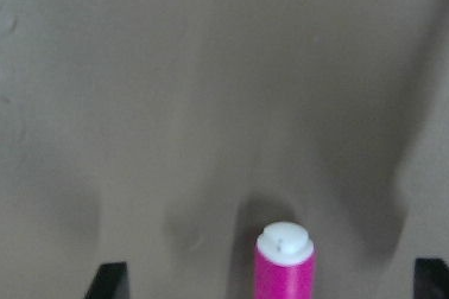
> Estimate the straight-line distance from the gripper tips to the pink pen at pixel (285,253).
0.8 in
